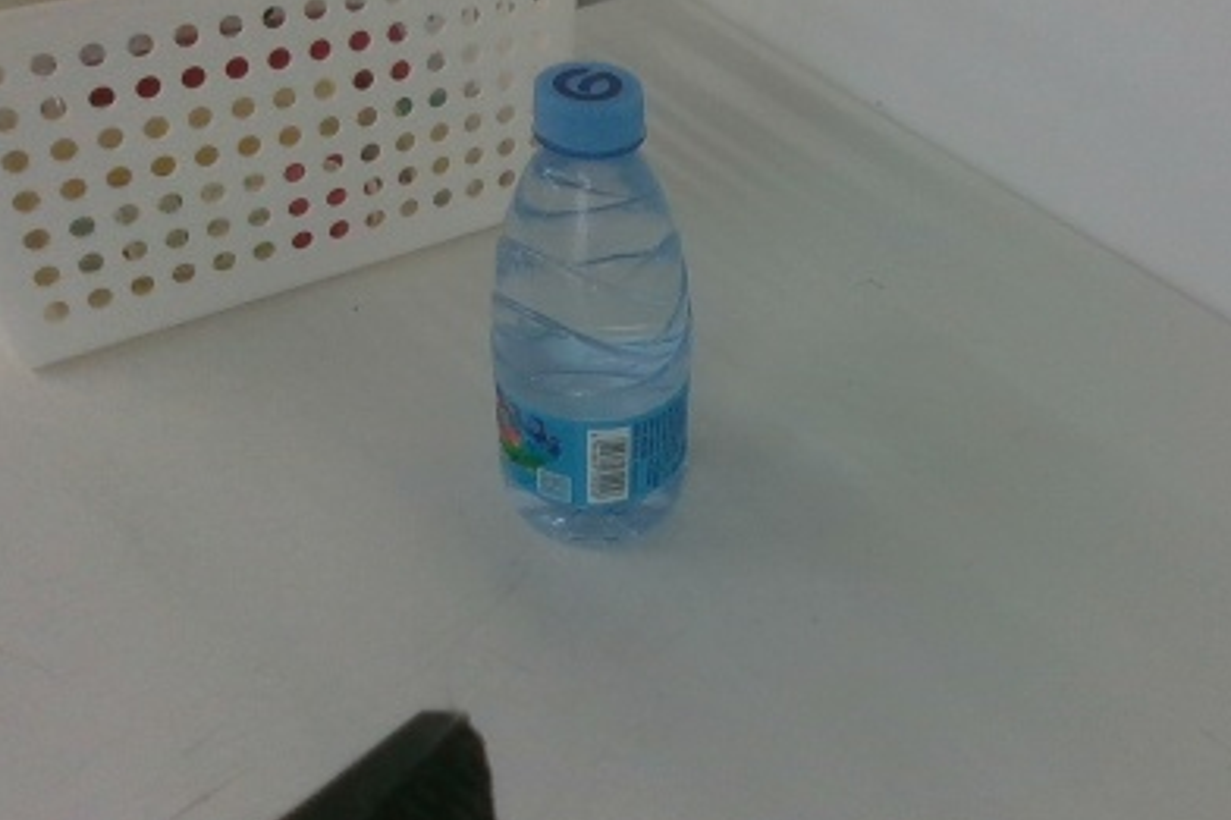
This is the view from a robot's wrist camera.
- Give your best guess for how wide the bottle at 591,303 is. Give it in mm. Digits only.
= 60
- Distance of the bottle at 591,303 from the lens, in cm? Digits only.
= 42.8
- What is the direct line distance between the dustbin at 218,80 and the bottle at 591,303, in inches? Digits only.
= 7.1
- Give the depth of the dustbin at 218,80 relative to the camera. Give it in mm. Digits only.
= 499
